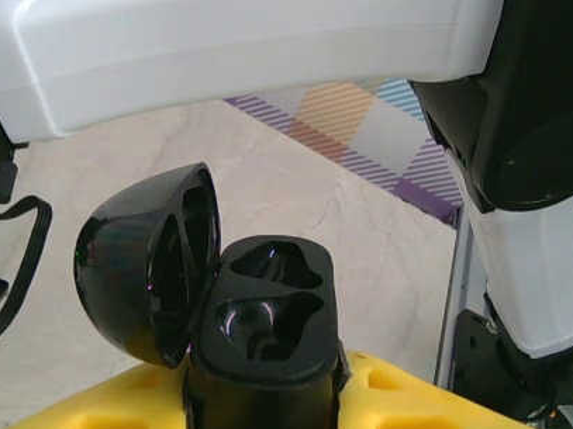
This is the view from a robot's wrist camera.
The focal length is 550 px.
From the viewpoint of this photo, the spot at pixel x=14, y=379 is 0.379 m away.
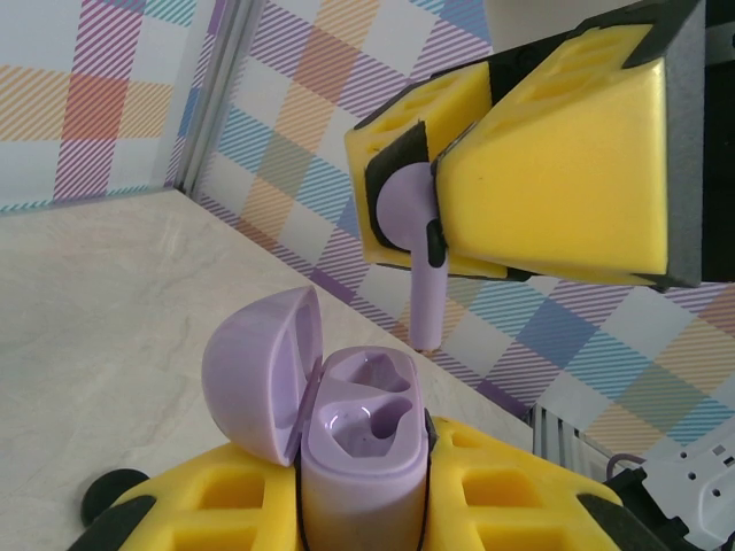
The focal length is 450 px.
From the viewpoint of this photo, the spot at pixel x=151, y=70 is 0.651 m away.
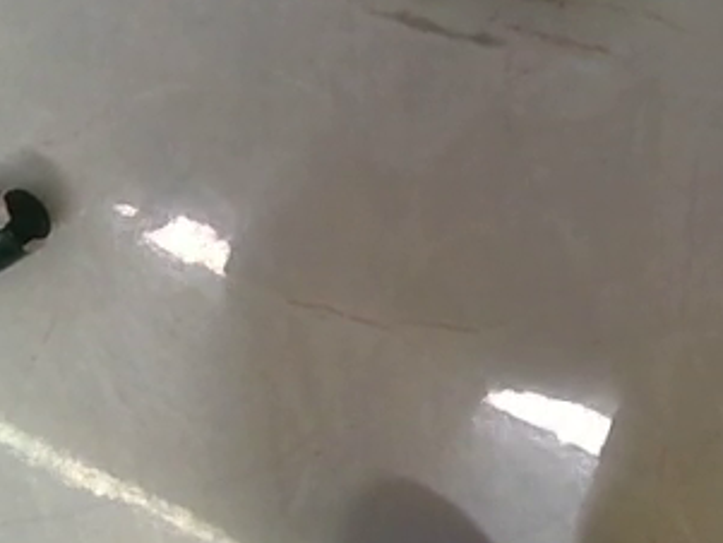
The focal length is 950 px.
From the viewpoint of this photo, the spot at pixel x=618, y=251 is 0.076 m away.
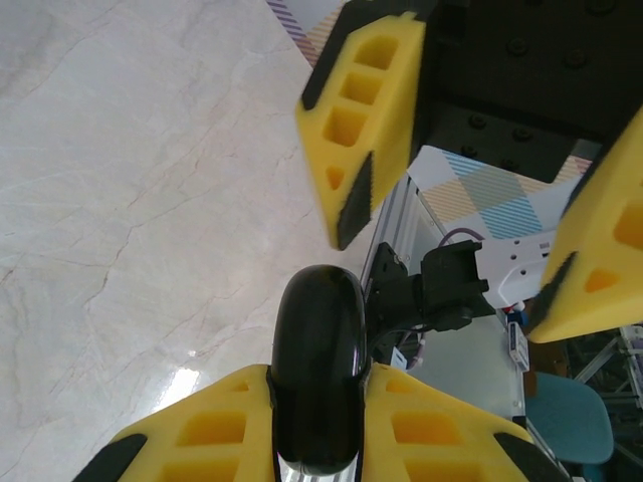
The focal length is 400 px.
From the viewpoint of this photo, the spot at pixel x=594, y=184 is 0.100 m away.
